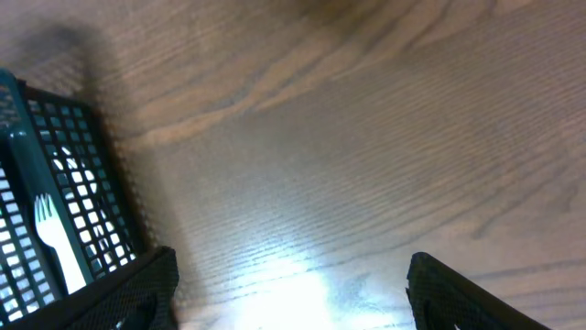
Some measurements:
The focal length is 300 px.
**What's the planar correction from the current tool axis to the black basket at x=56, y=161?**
18.7 centimeters to the left, then 2.5 centimeters down.

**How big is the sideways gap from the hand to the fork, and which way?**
24.6 centimeters to the left.

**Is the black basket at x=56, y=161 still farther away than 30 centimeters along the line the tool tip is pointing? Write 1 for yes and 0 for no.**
0

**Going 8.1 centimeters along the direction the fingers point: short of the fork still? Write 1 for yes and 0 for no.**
1

